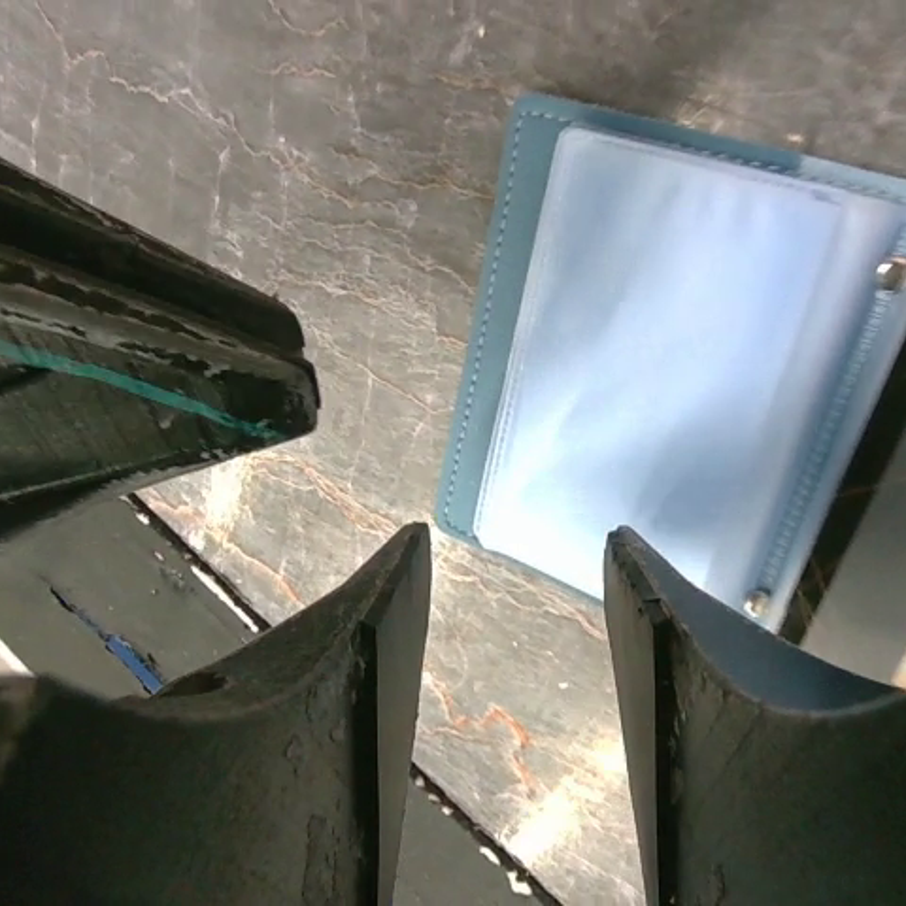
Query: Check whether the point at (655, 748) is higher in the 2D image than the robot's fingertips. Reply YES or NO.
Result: NO
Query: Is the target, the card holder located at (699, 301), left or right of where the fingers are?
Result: Right
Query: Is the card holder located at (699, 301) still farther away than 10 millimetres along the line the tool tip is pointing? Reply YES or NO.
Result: YES
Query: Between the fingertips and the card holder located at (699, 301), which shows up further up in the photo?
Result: The card holder located at (699, 301)
